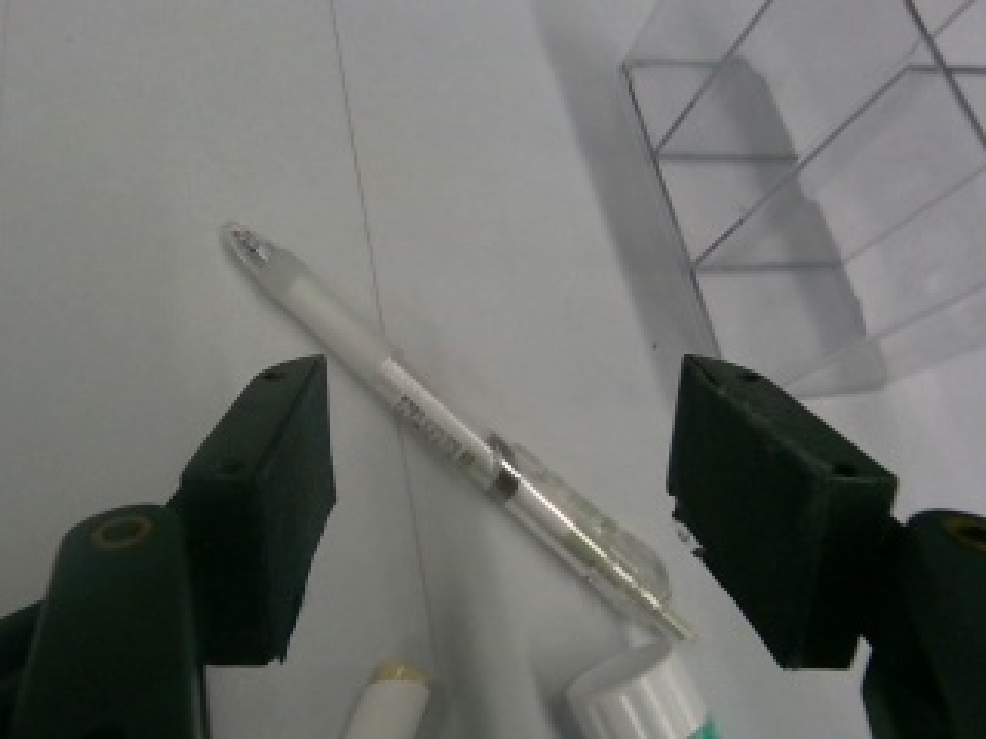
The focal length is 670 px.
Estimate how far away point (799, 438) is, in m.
0.077
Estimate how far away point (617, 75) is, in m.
0.226
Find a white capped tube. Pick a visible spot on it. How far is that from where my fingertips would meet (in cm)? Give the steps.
Where the fingertips would meet: at (494, 419), depth ≈ 11.2 cm
White capped tube: at (630, 700), depth ≈ 12.9 cm
Forward = object depth - fingertip depth = 12.9 - 11.2 = 1.7 cm
Right of the fingertips ≈ 2.8 cm
Down from the fingertips ≈ 5.6 cm
Total distance = √(forward² + right² + down²) = √(1.7² + 2.8² + 5.6²) = 6.5 cm
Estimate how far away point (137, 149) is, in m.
0.179
